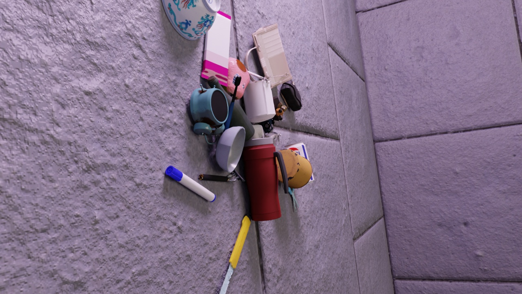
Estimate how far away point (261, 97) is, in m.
0.945
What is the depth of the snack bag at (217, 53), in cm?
87.4
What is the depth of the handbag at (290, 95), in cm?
126.9
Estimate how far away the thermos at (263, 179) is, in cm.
93.0
